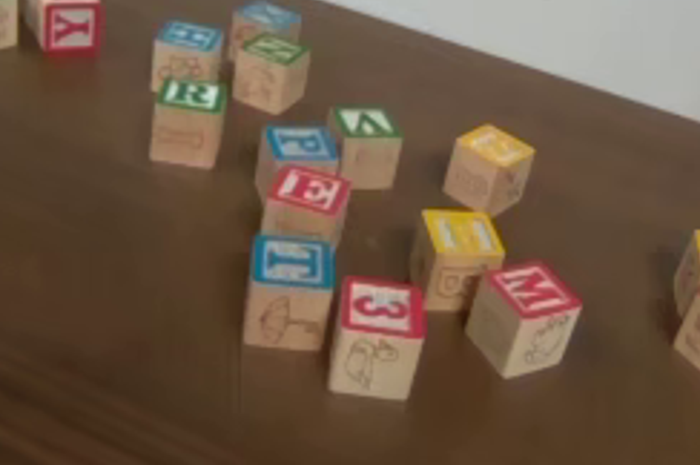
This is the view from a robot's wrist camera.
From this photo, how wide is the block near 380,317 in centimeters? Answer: 3.0
